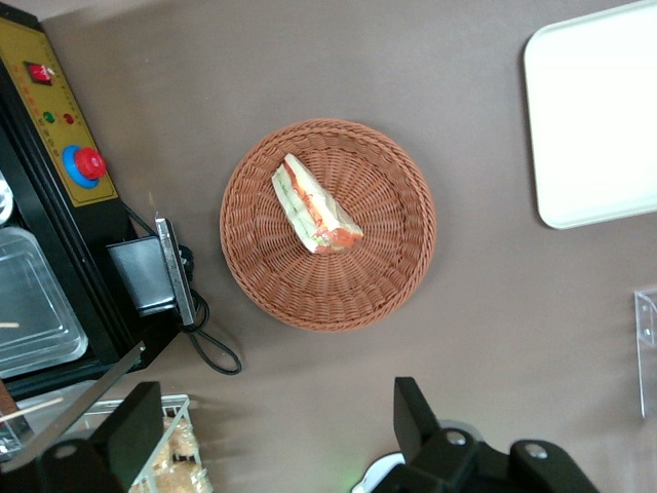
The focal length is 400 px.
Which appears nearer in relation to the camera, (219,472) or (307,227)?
(307,227)

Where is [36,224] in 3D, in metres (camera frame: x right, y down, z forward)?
(-0.349, -0.032, 0.468)

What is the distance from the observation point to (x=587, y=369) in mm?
630

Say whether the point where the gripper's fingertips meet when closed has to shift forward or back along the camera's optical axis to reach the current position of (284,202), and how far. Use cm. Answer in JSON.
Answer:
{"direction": "forward", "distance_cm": 36.4}

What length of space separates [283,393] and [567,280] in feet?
1.60

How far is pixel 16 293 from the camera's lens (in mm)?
529

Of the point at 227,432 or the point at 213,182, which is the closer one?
the point at 213,182

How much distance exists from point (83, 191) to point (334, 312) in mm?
381

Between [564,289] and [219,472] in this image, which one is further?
[219,472]

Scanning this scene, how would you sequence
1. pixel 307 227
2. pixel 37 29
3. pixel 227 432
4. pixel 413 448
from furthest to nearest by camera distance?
pixel 227 432, pixel 37 29, pixel 307 227, pixel 413 448

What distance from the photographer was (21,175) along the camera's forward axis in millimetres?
450

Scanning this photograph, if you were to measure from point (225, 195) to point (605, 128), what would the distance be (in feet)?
1.71

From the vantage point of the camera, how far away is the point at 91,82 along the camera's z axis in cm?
56.3

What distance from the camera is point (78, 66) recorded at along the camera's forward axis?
55.8 centimetres

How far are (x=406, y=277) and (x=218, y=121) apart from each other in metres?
0.35

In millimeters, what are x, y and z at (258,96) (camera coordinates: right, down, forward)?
(-102, -217, 554)

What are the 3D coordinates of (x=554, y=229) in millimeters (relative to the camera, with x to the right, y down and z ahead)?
(325, -32, 575)

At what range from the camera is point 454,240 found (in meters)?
0.59

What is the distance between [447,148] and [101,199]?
49.0cm

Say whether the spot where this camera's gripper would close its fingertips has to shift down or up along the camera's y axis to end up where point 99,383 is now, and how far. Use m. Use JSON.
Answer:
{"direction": "down", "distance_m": 0.101}

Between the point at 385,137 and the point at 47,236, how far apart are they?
428mm

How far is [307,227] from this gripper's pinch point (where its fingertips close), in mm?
337

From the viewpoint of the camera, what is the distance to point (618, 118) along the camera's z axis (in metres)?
0.53

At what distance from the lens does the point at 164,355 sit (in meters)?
0.68

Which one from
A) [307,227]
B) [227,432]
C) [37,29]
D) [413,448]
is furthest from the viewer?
[227,432]

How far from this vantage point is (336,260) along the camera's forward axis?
60.0 centimetres

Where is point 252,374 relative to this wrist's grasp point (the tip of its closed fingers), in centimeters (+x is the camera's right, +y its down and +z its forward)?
(-12.3, 15.6, 51.2)
